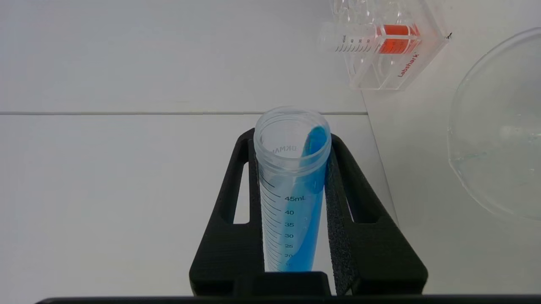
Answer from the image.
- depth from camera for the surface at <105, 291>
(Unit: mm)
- 304 mm
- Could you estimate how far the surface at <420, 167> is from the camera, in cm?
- 34.7 cm
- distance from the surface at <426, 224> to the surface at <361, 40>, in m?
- 0.239 m
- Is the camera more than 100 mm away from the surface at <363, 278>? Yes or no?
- No
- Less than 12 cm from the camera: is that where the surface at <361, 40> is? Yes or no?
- No
